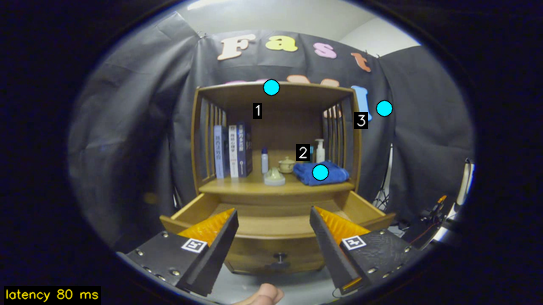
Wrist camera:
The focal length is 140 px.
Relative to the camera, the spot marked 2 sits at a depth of 45.1 cm.
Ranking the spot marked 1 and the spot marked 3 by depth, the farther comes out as the spot marked 3.
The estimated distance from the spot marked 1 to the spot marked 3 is 94.4 cm.
